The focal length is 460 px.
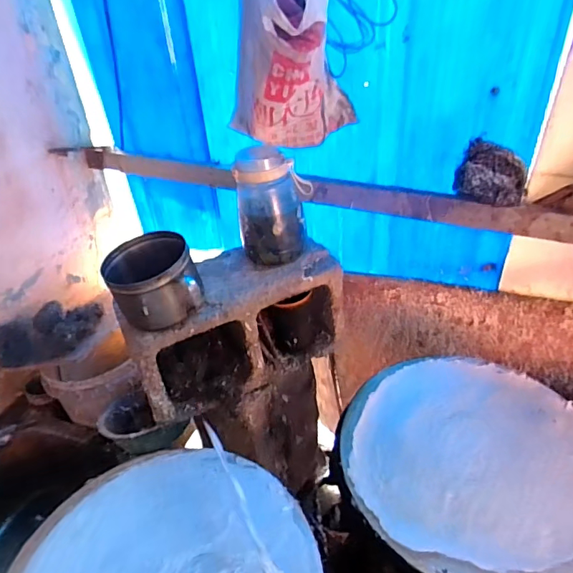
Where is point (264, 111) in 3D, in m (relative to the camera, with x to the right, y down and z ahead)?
(-0.034, -0.277, 0.729)

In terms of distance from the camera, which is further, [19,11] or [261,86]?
[19,11]

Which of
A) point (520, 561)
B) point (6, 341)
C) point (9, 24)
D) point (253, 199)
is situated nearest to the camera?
point (520, 561)

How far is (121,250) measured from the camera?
0.742 metres

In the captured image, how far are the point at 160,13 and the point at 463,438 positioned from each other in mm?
923

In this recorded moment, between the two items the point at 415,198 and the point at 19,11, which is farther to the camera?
the point at 19,11

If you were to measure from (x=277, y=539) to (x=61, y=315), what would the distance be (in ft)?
2.398

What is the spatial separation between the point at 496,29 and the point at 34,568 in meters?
0.930

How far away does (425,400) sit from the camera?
742mm

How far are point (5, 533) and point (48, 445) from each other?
0.188 metres

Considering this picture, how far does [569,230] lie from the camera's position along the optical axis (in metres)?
0.729

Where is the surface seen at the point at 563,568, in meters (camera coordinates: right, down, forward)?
(0.324, 0.330, 0.549)

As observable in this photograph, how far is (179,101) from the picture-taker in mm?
963

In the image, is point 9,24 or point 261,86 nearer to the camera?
point 261,86

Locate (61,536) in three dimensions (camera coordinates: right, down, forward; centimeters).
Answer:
(-27.9, 31.0, 58.3)

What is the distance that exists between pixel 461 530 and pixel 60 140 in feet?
3.529

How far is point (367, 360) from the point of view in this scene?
1.164 m

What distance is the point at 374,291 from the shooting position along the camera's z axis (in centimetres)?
101.5

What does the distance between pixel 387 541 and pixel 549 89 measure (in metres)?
0.666

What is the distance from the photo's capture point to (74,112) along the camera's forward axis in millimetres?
1086

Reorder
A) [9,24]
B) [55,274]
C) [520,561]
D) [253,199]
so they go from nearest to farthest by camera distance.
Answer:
1. [520,561]
2. [253,199]
3. [9,24]
4. [55,274]

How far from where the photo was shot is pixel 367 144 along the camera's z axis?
33.63 inches

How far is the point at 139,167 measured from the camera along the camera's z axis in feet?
3.603
